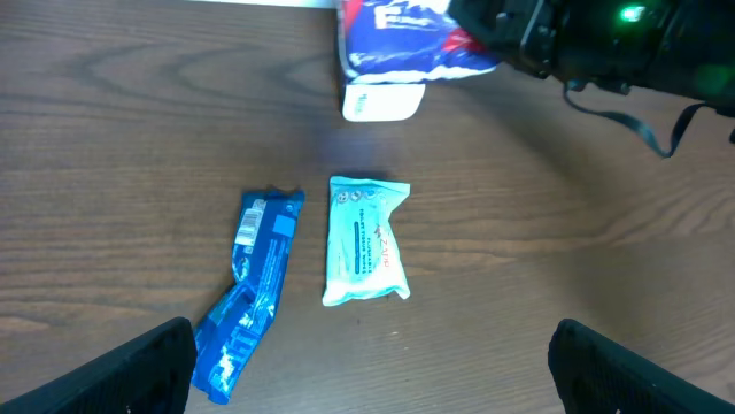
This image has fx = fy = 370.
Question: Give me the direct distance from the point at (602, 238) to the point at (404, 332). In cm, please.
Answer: Around 28.7 centimetres, point to point.

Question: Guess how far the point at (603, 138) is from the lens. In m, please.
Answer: The depth is 0.522 metres.

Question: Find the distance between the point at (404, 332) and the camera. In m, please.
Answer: 0.371 metres from the camera.

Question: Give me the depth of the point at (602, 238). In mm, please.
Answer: 466 millimetres.

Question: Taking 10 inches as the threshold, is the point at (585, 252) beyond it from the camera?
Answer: Yes

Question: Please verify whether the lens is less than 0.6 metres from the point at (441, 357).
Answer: Yes

